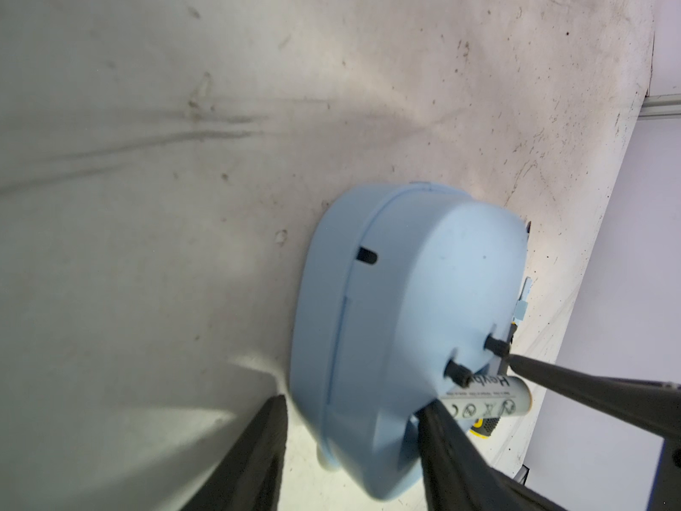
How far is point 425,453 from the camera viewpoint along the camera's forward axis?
85 millimetres

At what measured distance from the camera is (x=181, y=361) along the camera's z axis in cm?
7.6

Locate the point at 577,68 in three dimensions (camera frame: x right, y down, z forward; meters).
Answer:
(0.191, -0.141, 0.218)

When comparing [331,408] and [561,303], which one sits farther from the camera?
[561,303]

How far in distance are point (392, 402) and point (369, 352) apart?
0.01 metres

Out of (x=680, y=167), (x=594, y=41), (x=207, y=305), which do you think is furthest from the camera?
(x=680, y=167)

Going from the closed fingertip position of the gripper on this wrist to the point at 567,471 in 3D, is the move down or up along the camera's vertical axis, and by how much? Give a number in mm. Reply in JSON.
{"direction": "down", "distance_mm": 339}

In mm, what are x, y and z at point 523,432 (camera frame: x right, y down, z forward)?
(302, 271, 457)

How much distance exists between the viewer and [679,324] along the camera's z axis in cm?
45.1

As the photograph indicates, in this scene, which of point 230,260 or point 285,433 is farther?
point 285,433

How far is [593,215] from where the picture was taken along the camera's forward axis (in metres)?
0.43

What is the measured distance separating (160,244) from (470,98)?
0.14 meters

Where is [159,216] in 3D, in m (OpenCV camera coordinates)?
(-0.039, -0.008, 0.065)

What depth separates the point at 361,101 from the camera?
9.0cm

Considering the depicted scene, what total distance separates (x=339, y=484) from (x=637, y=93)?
0.66 m

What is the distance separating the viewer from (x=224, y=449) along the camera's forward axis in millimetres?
91

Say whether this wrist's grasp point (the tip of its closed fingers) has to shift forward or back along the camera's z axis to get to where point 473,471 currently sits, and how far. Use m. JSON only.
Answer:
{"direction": "back", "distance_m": 0.033}

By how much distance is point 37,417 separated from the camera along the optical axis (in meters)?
0.06

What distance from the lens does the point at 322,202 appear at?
91mm

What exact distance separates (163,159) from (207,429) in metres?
0.07

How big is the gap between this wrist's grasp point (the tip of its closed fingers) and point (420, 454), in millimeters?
23

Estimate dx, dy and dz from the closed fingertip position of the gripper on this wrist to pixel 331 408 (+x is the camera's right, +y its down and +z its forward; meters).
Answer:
(-0.008, -0.010, -0.015)

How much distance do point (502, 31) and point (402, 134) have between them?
0.09m

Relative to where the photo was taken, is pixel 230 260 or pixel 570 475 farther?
pixel 570 475

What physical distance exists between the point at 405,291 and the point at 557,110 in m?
0.24

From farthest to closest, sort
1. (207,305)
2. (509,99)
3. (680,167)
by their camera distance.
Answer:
(680,167) > (509,99) > (207,305)

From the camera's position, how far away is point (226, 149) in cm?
6.9
